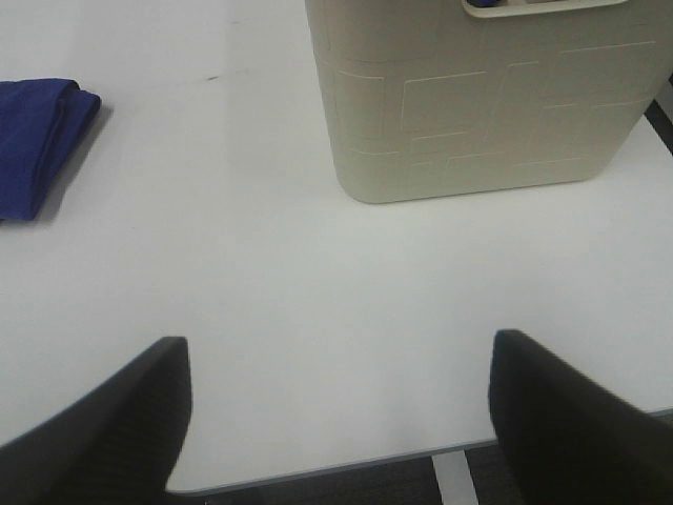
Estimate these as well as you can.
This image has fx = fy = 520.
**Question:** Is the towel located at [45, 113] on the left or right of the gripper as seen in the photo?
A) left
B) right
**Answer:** A) left

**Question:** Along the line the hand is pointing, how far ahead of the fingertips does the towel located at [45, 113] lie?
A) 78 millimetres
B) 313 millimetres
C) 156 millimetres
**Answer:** B) 313 millimetres

